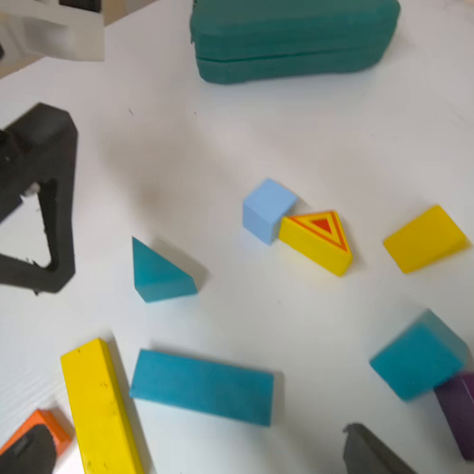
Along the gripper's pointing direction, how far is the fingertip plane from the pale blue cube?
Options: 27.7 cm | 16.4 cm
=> 16.4 cm
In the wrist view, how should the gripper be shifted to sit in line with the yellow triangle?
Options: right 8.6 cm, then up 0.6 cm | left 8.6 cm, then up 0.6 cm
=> right 8.6 cm, then up 0.6 cm
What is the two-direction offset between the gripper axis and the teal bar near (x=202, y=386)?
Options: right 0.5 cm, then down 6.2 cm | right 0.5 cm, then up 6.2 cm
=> right 0.5 cm, then down 6.2 cm
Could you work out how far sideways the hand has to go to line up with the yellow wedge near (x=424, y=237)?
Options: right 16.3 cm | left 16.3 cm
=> right 16.3 cm
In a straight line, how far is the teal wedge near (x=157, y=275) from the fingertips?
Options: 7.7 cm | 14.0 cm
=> 14.0 cm
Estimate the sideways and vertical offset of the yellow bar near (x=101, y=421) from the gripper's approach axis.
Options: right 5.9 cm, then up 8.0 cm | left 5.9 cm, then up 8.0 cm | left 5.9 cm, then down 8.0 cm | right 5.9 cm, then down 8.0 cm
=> left 5.9 cm, then down 8.0 cm
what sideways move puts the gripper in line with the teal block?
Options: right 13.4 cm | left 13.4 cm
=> right 13.4 cm
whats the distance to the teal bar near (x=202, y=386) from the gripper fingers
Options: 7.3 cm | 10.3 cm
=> 10.3 cm
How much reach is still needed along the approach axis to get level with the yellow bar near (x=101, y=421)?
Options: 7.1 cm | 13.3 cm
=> 7.1 cm
